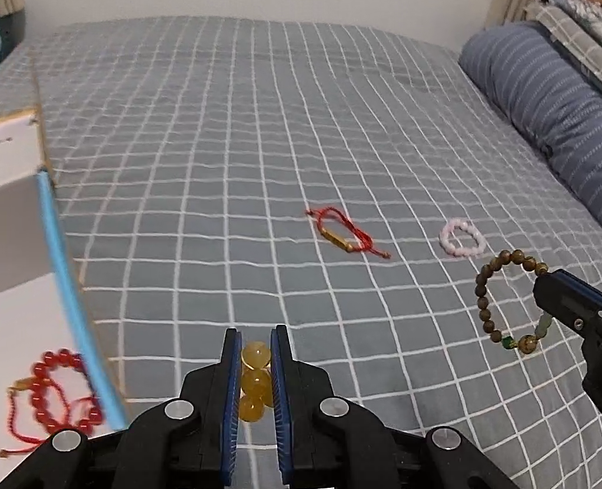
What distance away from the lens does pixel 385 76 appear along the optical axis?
0.89 metres

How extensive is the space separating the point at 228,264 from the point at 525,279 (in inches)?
14.97

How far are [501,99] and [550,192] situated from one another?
392 mm

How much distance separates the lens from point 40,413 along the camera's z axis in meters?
0.20

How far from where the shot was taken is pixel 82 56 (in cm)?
73.5

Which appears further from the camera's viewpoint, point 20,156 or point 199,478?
point 20,156

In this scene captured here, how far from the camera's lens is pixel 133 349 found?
10.51 inches

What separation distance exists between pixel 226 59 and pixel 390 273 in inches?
27.52

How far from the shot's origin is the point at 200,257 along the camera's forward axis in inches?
13.86

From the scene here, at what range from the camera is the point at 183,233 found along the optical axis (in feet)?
1.22

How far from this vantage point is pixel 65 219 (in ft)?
1.17

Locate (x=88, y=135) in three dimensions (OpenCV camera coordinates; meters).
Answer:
(-0.346, -0.185, 0.506)

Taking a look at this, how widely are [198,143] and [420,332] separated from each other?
1.328 ft

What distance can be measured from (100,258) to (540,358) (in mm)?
491

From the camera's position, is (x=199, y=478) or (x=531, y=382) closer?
(x=199, y=478)

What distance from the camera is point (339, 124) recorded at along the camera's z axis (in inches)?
25.37

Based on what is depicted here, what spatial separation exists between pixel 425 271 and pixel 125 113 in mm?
560

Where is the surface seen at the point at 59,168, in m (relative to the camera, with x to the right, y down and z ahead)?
(-0.347, -0.115, 0.433)

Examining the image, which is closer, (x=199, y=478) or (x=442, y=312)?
(x=199, y=478)

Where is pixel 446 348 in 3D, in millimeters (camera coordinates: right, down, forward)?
(144, 99, 322)

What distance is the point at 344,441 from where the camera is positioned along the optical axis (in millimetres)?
66

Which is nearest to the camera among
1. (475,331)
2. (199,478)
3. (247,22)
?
(199,478)

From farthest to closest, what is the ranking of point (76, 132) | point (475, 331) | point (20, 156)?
point (76, 132) → point (20, 156) → point (475, 331)
